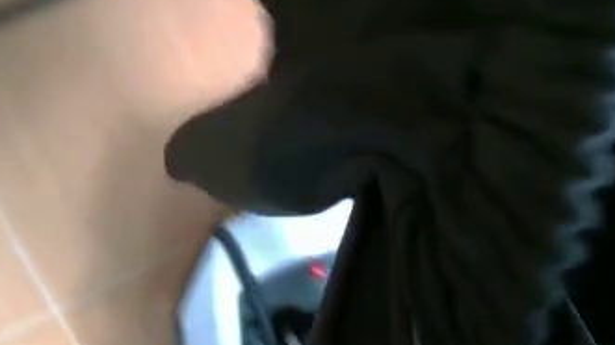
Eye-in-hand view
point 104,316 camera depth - 117.1 cm
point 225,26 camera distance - 122.1 cm
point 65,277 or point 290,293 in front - point 290,293
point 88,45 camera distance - 118.2 cm
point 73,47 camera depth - 117.8 cm
